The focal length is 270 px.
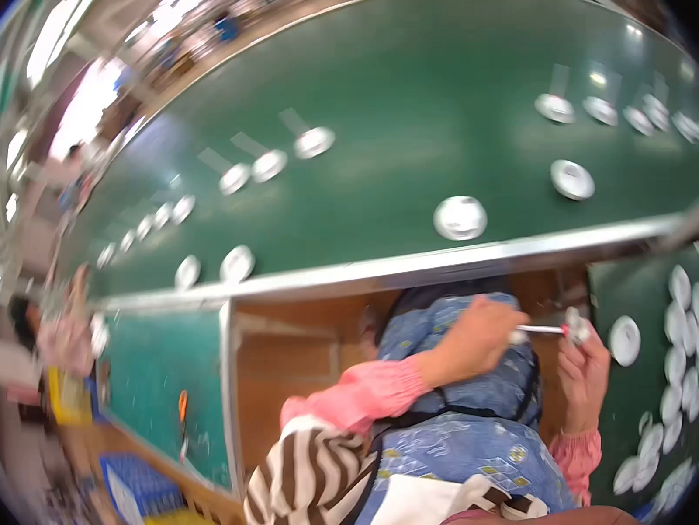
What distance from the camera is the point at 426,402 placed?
37.2 cm

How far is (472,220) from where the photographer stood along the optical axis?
383 millimetres

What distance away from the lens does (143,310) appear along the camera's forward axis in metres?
0.644

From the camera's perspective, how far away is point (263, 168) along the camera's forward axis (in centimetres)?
57.4

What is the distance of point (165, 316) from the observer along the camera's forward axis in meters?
0.601

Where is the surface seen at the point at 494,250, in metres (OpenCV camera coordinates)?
(0.218, -0.019, 0.361)

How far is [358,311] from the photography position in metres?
1.079

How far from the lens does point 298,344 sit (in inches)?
41.06

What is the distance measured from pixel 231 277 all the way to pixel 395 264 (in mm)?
335

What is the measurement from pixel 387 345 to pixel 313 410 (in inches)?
10.05

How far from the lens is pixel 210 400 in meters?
0.498

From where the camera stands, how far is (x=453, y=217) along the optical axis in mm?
389

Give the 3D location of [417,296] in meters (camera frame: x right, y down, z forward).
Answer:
(0.180, 0.088, 0.688)

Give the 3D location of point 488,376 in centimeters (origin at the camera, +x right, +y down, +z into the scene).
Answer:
(22.5, 18.2, 36.4)

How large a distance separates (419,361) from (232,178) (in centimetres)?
58.0
